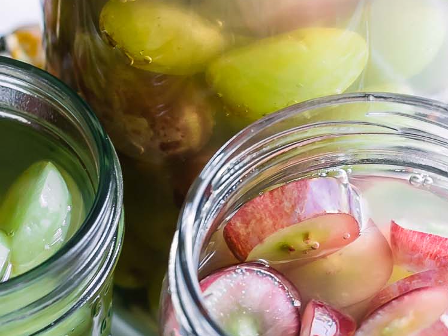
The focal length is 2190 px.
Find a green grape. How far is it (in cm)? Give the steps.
Location: (288, 69)
Opposite edges: (213, 87), (367, 50)
Apparent size = sqrt((367 - 213)**2 + (87 - 50)**2) = 158 px
Physical size ~ 3.1 cm
Depth = focal length * physical size / apparent size = 2190 * 3.1 / 158 = 43.0 cm
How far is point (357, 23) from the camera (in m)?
0.429
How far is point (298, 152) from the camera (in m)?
0.439
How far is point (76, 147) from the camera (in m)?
0.451
